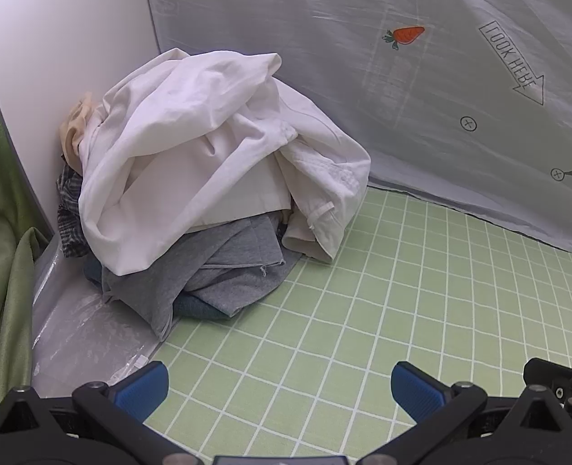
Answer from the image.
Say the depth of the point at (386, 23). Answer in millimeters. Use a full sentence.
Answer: The estimated depth of the point at (386, 23) from the camera is 457mm.
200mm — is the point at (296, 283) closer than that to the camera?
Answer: no
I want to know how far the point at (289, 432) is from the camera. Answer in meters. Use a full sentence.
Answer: The camera sees the point at (289, 432) at a depth of 0.258m.
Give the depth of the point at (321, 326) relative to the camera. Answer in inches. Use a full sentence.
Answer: Seen from the camera, the point at (321, 326) lies at a depth of 14.1in.
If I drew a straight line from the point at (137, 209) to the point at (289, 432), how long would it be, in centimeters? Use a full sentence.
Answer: The straight-line distance between the point at (137, 209) and the point at (289, 432) is 27.5cm.
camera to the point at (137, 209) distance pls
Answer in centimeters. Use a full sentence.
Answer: In this image, the depth of the point at (137, 209) is roughly 34.7cm.
